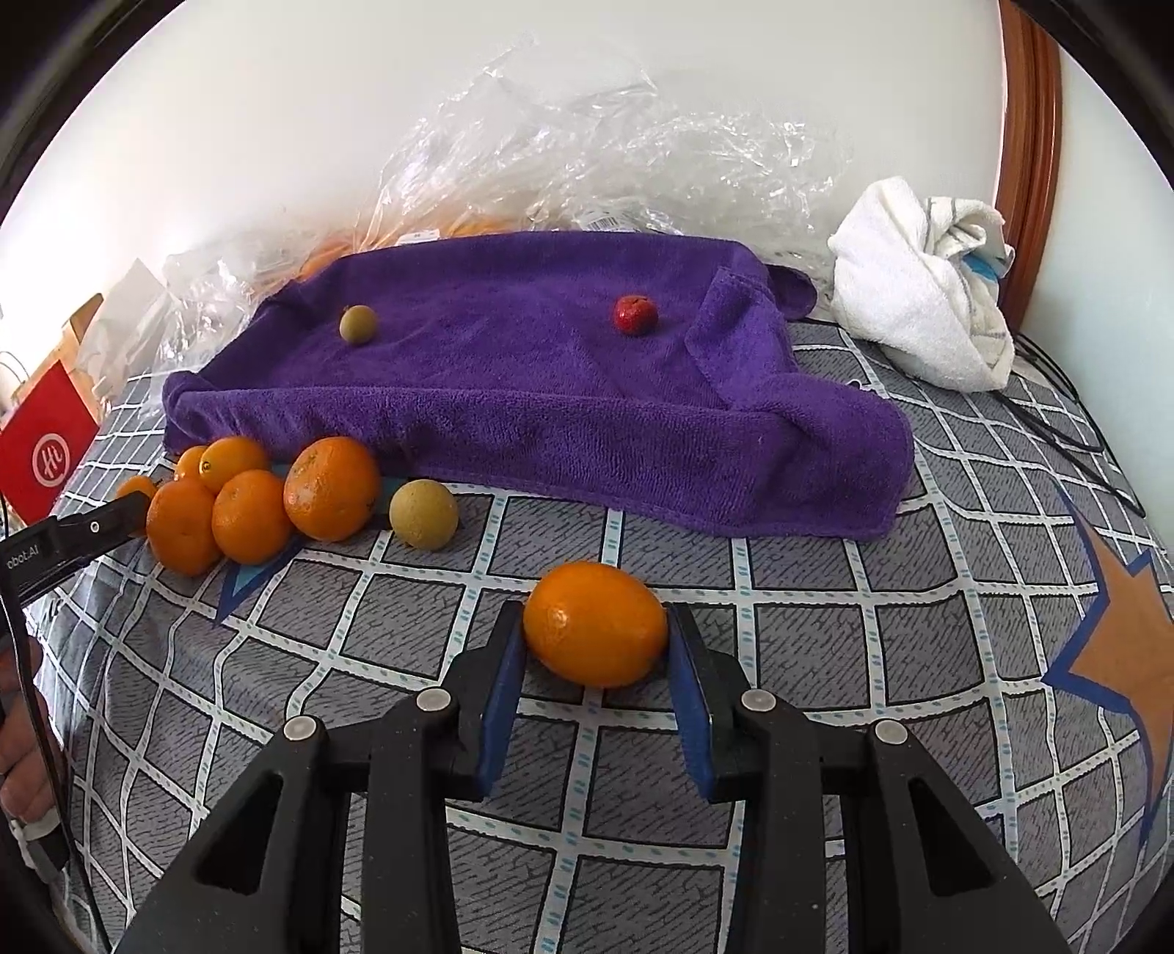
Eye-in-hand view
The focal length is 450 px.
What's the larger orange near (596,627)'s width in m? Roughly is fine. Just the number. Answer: 0.04
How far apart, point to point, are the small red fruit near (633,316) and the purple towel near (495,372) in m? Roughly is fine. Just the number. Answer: 0.08
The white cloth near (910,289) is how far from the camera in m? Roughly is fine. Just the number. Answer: 0.18
